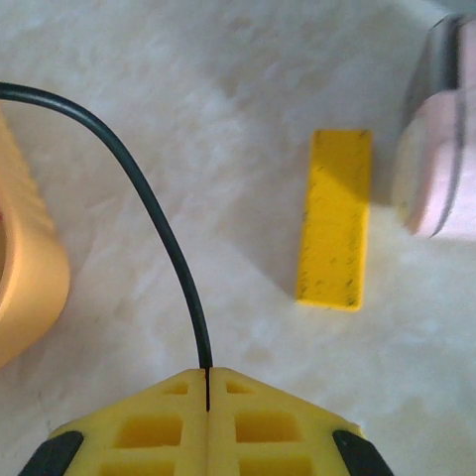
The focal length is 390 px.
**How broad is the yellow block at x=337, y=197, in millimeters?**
approx. 29mm

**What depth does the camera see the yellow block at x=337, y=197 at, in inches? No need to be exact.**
approx. 7in

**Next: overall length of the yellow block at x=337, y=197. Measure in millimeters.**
approx. 89mm

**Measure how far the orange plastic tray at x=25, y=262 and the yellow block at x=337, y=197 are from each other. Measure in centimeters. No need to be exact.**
approx. 15cm

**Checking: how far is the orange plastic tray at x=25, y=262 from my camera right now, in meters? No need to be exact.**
approx. 0.17m

